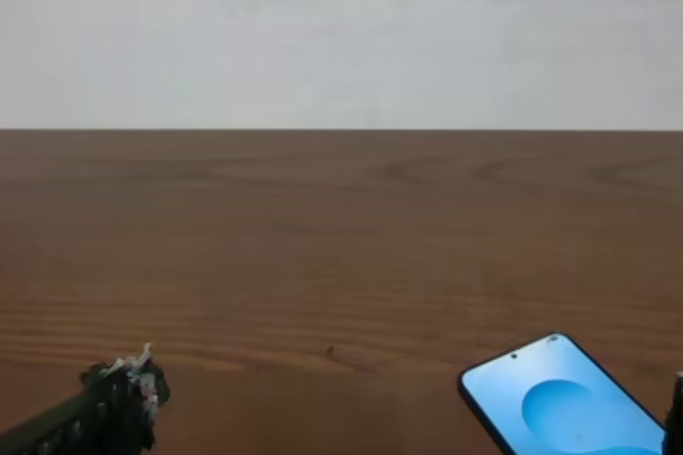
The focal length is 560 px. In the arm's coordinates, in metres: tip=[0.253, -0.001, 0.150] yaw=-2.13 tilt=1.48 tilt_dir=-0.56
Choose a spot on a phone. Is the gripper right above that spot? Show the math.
Phone: at (583, 436)
Spot straight below the gripper: below the image
Offset right in the image ≈ 0.082 m
Offset up in the image ≈ 0.115 m
Image right, in the arm's axes = (cos(yaw), sin(yaw)) = (cos(-2.13), sin(-2.13)) = (-0.531, -0.848)
Image up, in the arm's axes = (-sin(yaw), cos(yaw)) = (0.848, -0.531)
Move = offset right * image right + offset up * image up = 0.082 * (-0.531, -0.848) + 0.115 * (0.848, -0.531) = (0.054, -0.131) m
Goal = tip + move = (0.253, -0.001) + (0.054, -0.131) = (0.307, -0.132) m
Length of the move = sqrt(0.054^2 + (-0.131)^2) = 0.142 m
Lined up (within 0.02 m)? 0.142 >= 0.02, so no
